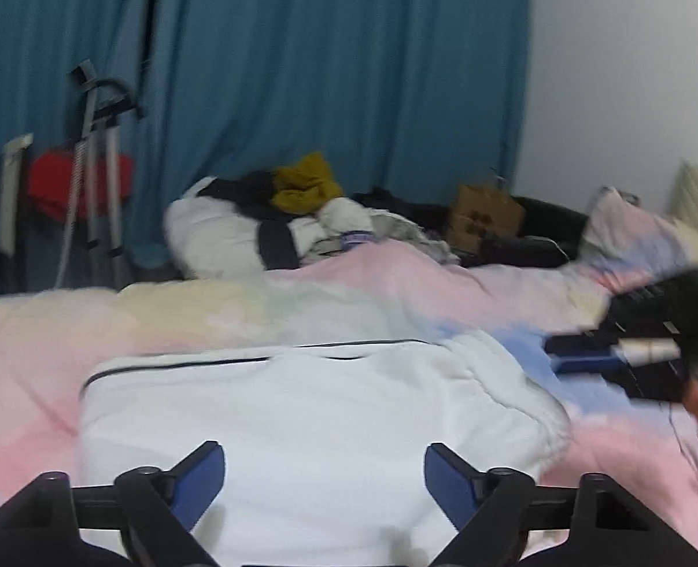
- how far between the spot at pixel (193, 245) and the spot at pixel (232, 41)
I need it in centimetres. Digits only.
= 86.3
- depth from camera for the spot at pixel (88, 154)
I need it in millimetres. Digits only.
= 1196
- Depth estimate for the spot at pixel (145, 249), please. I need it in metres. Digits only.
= 1.482
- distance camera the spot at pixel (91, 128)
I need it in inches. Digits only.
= 45.2
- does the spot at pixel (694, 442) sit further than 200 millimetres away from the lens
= yes
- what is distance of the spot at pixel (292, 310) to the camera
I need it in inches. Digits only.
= 25.7
